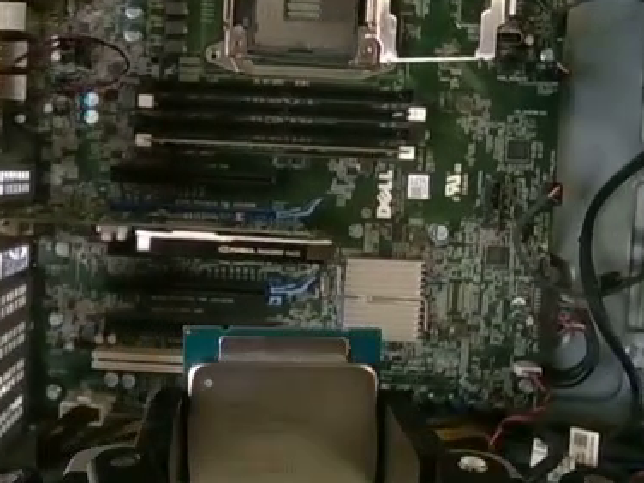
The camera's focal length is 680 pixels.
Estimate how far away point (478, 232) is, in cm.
37.3
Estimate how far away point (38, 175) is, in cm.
37.6
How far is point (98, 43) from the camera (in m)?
0.371
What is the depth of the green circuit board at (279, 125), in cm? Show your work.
Physical size ≈ 28.4 cm
Edge pixels: (40, 125), (555, 125)
Size in the image = 555 - 40 = 515 px
Distance = focal length * physical size / size in the image = 680 * 28.4 / 515 = 37.5 cm
